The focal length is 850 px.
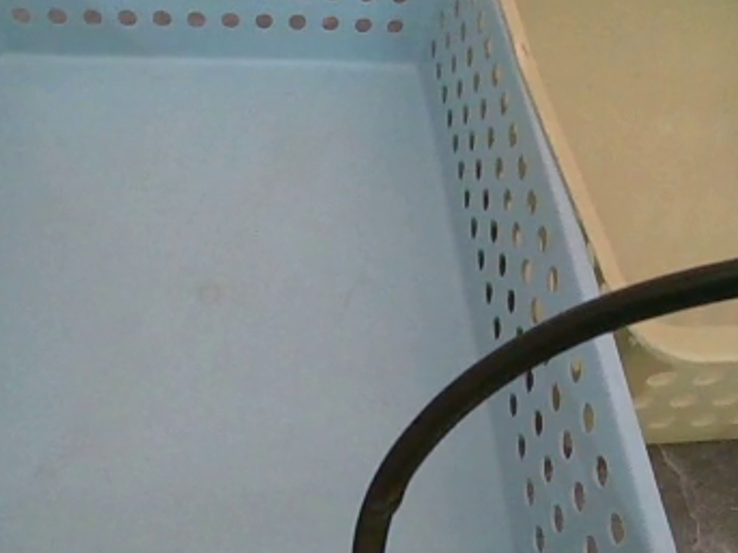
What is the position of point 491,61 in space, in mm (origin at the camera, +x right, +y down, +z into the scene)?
(43, -76, 302)

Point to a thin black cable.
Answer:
(543, 341)

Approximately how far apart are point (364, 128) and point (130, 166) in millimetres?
101

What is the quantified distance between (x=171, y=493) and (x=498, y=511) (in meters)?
0.104

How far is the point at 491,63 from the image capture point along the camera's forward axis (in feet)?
0.990

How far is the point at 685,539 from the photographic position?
0.900 feet

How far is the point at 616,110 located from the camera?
0.396m

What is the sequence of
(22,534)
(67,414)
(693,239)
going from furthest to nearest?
(693,239) > (67,414) > (22,534)

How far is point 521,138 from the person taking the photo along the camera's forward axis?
271 mm

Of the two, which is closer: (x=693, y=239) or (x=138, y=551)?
(x=138, y=551)

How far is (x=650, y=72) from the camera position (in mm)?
416

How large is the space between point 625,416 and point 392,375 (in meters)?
0.107

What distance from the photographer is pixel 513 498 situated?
26.6cm

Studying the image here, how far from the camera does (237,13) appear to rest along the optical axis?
372 millimetres

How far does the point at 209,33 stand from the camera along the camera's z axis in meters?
0.377

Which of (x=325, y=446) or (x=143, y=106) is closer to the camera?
(x=325, y=446)

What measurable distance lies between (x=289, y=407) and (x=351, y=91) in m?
0.163

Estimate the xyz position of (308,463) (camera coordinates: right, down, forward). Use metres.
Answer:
(-0.020, 0.061, 0.271)
